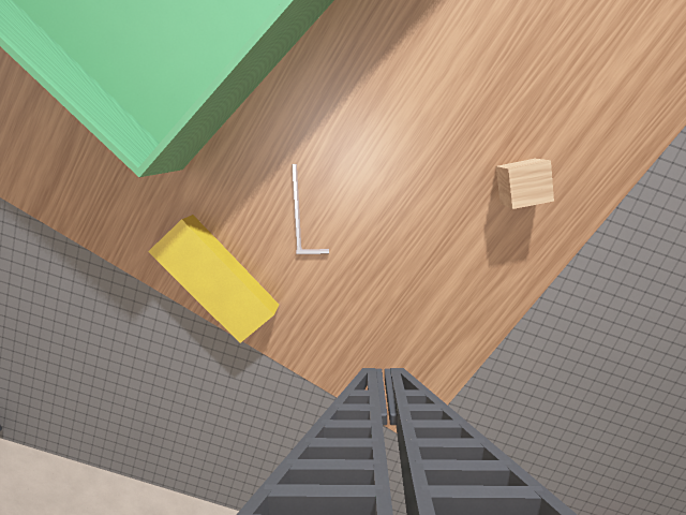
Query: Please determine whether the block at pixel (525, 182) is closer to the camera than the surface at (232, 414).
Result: Yes
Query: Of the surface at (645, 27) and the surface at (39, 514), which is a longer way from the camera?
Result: The surface at (39, 514)
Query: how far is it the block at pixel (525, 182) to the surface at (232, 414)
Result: Approximately 25.0 cm
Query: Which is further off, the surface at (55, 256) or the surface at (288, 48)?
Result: The surface at (55, 256)
